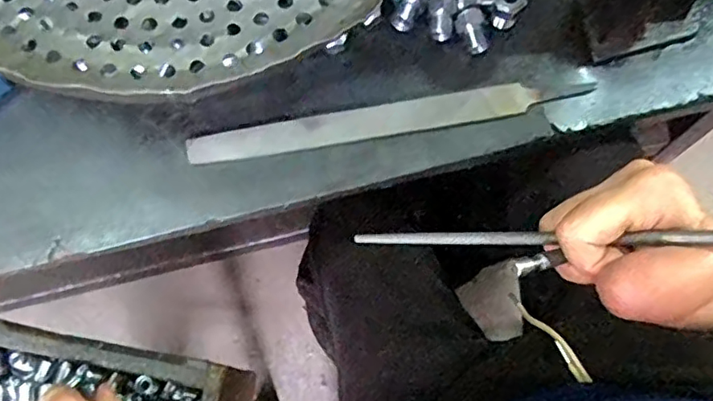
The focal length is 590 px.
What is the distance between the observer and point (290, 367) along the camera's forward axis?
967mm

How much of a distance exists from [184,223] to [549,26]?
1.021 feet

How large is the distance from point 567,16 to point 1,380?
1.807 ft

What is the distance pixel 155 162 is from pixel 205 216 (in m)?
0.06

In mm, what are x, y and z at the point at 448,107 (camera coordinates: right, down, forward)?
(69, -69, 448)

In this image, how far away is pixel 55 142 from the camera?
1.451 ft

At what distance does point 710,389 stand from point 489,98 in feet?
0.94

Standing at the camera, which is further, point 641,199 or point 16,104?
point 16,104

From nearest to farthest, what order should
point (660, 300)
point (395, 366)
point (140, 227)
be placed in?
point (660, 300) < point (140, 227) < point (395, 366)

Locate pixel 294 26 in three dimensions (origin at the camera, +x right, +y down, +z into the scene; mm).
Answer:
(-42, -118, 411)

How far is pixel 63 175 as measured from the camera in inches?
17.28

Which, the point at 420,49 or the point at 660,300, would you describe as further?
the point at 420,49

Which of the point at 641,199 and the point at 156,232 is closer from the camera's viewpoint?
the point at 641,199

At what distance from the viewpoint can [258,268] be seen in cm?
98.3

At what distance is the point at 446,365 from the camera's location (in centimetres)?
50.1

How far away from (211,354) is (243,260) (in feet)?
0.56

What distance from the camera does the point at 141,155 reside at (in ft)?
1.44

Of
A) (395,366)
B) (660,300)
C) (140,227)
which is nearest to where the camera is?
(660,300)

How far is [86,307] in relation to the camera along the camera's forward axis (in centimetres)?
100.5

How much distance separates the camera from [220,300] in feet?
3.23

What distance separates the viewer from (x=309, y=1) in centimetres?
41.4

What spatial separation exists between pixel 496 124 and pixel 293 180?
15.5 centimetres

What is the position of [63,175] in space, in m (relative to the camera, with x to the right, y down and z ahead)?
(-0.218, -0.018, 0.439)
